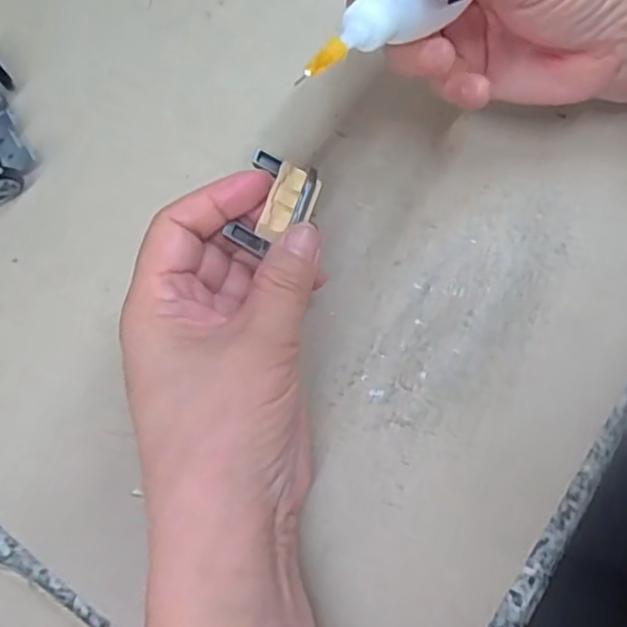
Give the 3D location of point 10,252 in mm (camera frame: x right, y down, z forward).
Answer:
(-130, -27, 280)

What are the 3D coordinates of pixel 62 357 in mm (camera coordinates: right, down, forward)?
(-102, 17, 269)

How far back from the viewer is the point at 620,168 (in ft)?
0.947

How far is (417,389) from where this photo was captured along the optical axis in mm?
263

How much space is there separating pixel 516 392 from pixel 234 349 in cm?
12.5

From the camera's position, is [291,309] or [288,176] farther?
[288,176]

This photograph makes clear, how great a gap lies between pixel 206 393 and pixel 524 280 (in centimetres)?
14.8

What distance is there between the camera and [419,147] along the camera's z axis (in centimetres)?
28.8

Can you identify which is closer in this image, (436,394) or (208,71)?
(436,394)

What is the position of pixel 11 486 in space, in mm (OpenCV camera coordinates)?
(-116, 65, 260)

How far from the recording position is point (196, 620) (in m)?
0.195

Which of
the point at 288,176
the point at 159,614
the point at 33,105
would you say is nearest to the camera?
the point at 159,614

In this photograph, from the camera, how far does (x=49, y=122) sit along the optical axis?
294mm

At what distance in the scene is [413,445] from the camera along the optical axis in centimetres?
25.9

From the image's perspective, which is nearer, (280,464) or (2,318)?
(280,464)

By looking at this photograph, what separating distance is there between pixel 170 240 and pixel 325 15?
0.501ft

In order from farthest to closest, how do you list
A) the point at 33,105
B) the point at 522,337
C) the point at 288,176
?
the point at 33,105 → the point at 522,337 → the point at 288,176

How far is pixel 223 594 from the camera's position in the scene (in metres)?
0.197

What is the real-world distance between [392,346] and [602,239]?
0.107 metres

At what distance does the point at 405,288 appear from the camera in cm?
27.3

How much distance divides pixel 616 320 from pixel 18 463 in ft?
0.819

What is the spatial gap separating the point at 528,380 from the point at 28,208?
22.7 centimetres

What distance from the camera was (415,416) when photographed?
260 mm
